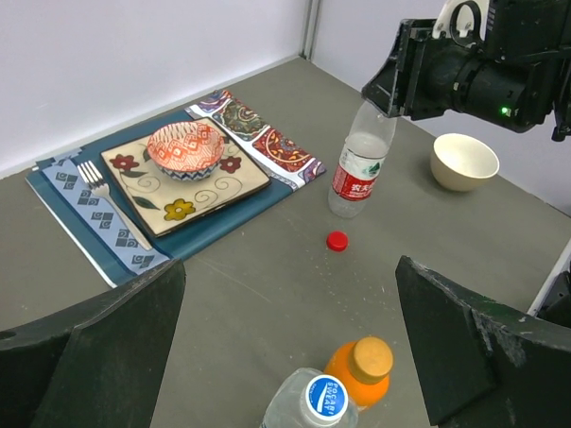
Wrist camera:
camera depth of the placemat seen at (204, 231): 54.9 cm
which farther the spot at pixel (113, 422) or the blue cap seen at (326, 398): The blue cap seen at (326, 398)
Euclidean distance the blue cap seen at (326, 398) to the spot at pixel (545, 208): 64.3 cm
